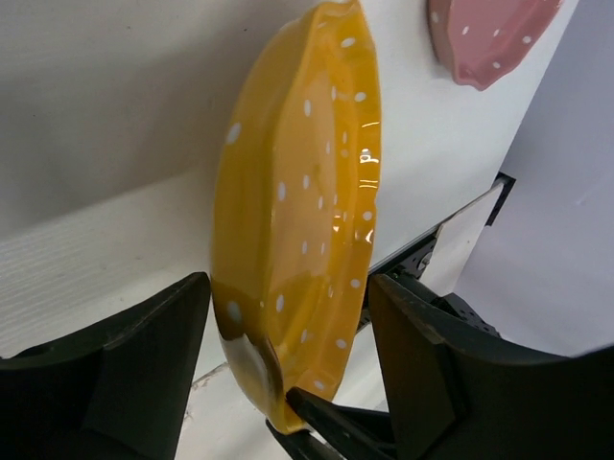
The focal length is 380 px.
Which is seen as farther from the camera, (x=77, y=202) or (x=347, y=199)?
(x=347, y=199)

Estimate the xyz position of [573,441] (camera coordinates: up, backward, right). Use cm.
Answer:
(-2.4, -4.4, 3.2)

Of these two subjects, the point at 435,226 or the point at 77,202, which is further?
the point at 435,226

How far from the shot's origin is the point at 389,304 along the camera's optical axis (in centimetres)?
11.6

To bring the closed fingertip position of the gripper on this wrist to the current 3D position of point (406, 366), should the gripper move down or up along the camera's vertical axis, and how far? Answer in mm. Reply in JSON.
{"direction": "down", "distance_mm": 17}

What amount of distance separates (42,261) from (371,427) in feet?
0.53

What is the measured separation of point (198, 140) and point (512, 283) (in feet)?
2.13

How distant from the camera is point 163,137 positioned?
6.44 inches

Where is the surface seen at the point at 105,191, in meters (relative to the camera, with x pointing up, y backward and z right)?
(0.019, -0.159, -0.084)

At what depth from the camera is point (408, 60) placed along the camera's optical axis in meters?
0.25

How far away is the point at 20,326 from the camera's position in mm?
166

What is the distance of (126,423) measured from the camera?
7.8cm

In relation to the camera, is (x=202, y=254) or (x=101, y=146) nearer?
(x=101, y=146)

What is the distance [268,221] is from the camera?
108mm

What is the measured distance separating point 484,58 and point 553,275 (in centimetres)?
44.3

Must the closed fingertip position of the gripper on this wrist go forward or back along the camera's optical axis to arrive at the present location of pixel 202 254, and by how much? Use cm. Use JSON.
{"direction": "forward", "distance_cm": 7.1}

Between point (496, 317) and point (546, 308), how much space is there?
0.10 meters

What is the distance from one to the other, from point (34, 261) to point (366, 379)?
61.3cm

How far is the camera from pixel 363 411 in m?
0.18

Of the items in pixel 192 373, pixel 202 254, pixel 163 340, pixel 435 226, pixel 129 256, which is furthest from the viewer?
pixel 435 226

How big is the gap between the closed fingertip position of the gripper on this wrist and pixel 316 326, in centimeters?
6.2

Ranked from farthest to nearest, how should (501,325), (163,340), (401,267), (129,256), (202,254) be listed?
1. (501,325)
2. (401,267)
3. (202,254)
4. (129,256)
5. (163,340)

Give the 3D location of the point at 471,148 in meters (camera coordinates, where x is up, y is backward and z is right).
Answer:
(0.098, -0.416, 0.188)

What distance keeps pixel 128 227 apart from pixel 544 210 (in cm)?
60.2

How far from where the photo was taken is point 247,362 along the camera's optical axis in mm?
127

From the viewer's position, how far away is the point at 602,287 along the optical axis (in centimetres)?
54.9

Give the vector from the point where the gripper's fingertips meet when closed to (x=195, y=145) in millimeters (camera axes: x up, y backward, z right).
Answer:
(60, -27, -45)
